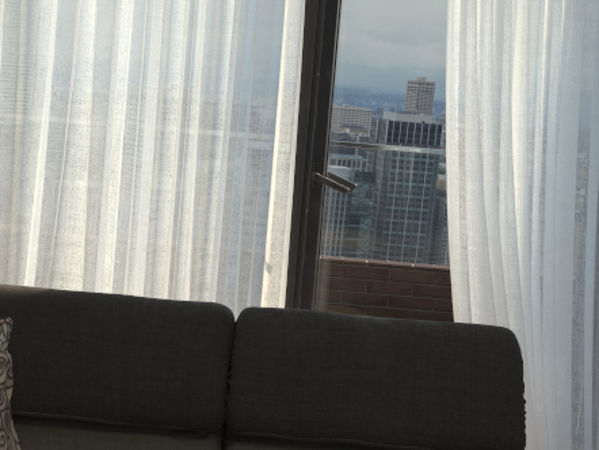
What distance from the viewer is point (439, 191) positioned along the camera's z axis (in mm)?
4584

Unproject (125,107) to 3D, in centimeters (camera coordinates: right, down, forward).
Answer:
(-61, -41, 416)

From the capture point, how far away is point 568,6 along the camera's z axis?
408 centimetres

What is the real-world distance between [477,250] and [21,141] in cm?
164

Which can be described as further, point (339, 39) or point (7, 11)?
point (339, 39)

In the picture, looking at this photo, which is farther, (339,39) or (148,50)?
(339,39)

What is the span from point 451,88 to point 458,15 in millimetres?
268

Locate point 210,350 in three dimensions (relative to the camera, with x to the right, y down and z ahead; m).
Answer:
(-0.19, 0.27, 2.63)

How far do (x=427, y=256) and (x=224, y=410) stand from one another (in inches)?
84.3

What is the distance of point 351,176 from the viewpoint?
4640 mm

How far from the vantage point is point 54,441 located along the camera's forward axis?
102 inches

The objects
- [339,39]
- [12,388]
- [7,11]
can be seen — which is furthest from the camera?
[339,39]

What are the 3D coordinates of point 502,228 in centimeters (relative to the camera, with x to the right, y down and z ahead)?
(68, 1, 406)

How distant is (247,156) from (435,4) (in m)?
0.97

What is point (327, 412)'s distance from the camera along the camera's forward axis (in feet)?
8.45

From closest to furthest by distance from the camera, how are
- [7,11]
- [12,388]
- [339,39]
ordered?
[12,388]
[7,11]
[339,39]

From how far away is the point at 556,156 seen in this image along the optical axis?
4.10m

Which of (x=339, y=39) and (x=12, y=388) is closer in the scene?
(x=12, y=388)

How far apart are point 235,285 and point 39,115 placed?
925 mm

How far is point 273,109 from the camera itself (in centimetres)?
427

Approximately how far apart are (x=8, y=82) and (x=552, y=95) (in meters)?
1.86

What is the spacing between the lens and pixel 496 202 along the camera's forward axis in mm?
4028

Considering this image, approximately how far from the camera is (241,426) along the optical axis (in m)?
2.57
